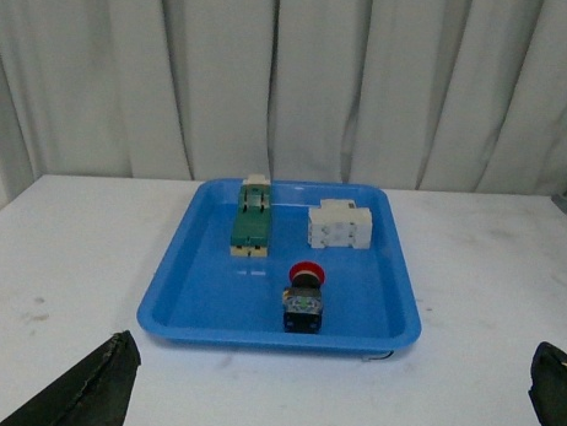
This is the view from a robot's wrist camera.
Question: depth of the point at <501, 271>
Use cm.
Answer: 58.0 cm

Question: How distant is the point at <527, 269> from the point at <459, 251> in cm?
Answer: 8.0 cm

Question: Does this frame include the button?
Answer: Yes

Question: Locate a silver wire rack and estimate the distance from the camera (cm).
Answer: No silver wire rack visible

